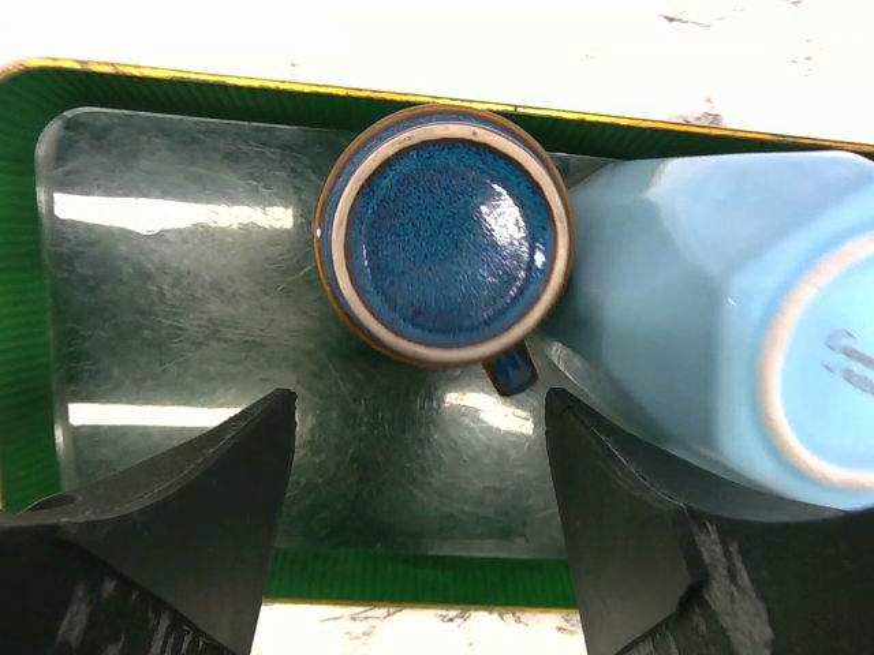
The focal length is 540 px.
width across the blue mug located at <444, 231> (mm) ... 57
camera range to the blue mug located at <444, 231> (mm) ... 113
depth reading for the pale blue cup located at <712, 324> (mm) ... 92
